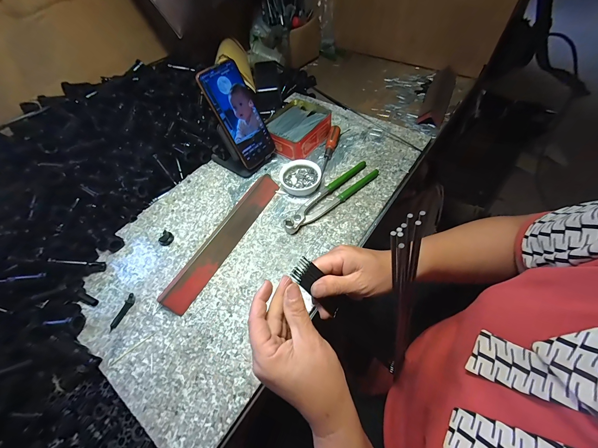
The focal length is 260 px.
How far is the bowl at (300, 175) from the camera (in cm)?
46.2
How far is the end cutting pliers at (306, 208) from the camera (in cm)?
44.2
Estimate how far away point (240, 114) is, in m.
0.45
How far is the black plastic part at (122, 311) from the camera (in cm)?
35.8
